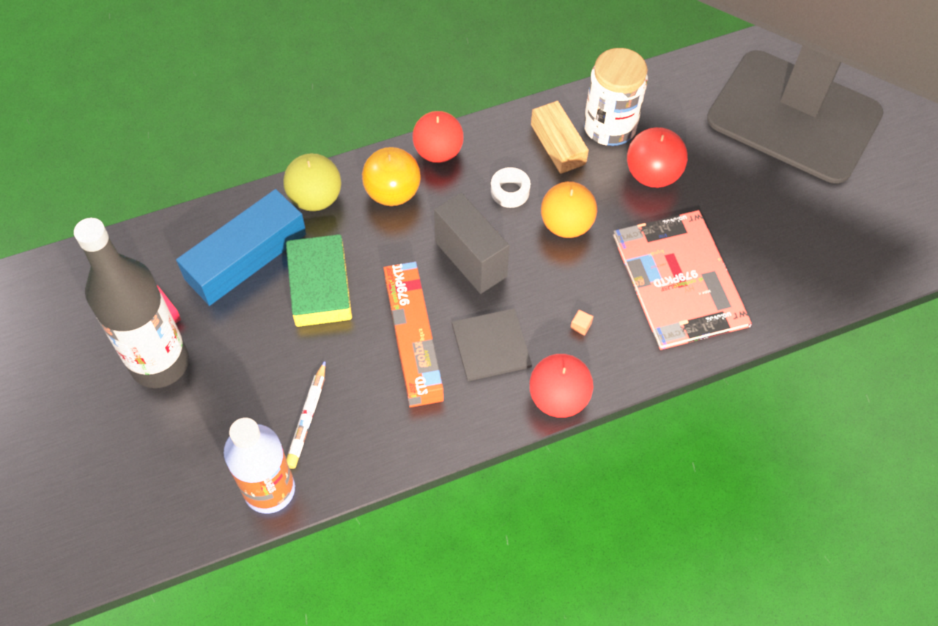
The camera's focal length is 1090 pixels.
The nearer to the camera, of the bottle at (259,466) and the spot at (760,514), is the bottle at (259,466).
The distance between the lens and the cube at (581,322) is 1.40 m.
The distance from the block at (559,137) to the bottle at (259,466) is 0.64 m.
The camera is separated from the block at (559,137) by 1.52 m.
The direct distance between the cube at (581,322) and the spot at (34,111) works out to 1.62 m.
